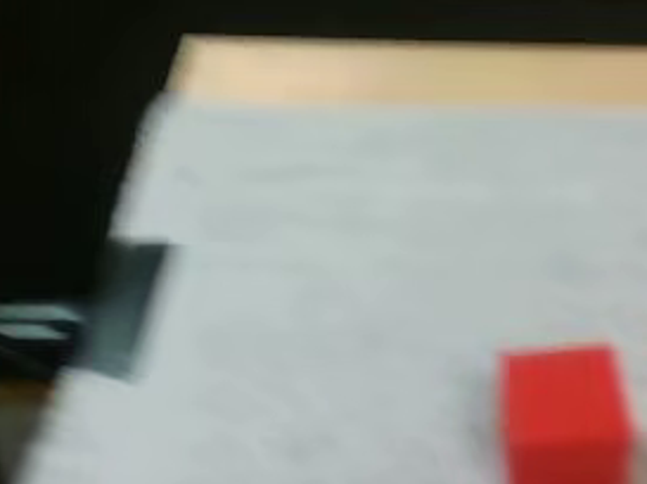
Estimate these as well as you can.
Seen from the camera, the spot at (505, 22) lies further off than the spot at (228, 79) by about 30.2 cm.
From the viewpoint of this photo, the spot at (223, 326) is 51.4 cm away.
From the camera's viewpoint, the farther of the spot at (553, 478) and the spot at (581, 207) is the spot at (581, 207).
As far as I can tell, the spot at (472, 361) is 49.7 cm from the camera.
